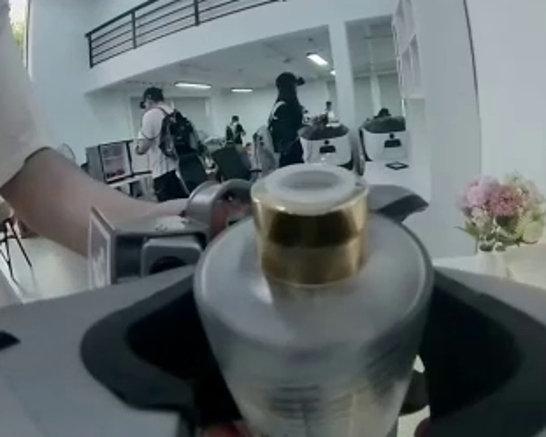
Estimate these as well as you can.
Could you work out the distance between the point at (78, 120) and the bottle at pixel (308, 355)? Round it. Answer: 627 cm
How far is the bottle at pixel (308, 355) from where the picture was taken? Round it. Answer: 8 cm
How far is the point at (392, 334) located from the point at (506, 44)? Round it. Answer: 94 cm
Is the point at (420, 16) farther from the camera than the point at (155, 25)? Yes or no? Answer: no
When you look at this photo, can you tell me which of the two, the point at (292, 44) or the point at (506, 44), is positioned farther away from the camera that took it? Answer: the point at (292, 44)
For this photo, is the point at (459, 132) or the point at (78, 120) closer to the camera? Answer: the point at (459, 132)
